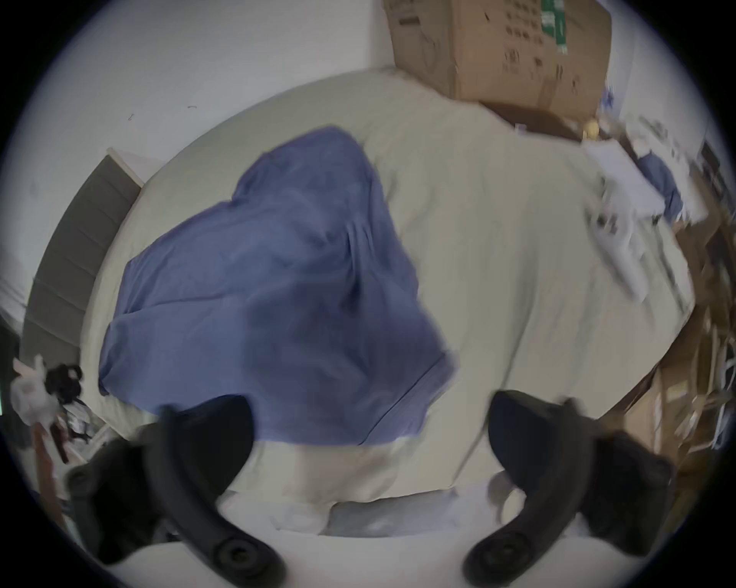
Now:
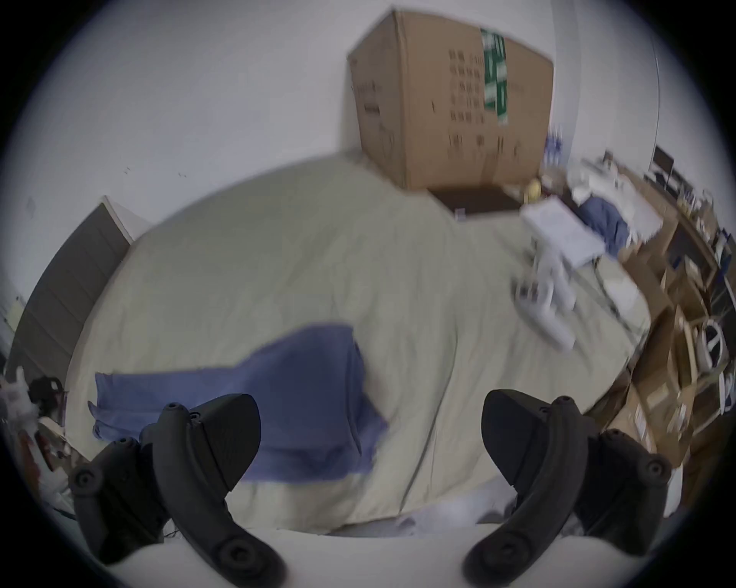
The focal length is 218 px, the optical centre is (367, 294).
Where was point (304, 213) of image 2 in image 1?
[334, 116]
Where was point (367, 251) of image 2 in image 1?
[416, 149]
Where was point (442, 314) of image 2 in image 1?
[516, 227]
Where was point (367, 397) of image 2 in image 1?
[424, 325]
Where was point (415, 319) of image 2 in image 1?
[484, 228]
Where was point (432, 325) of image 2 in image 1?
[505, 238]
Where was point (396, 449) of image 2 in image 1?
[459, 402]
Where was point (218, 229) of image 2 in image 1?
[232, 146]
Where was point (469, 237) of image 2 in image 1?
[533, 152]
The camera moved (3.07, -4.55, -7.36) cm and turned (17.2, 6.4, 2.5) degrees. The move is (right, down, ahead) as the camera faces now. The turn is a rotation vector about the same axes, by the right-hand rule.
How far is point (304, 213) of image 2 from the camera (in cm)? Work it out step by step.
Same point in image 1: (334, 116)
Lens distortion: too large to triangulate
Depth by eye ≈ 52.6 cm
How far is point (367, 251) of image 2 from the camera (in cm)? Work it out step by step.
Same point in image 1: (416, 149)
Lens distortion: too large to triangulate
Depth by eye ≈ 40.4 cm
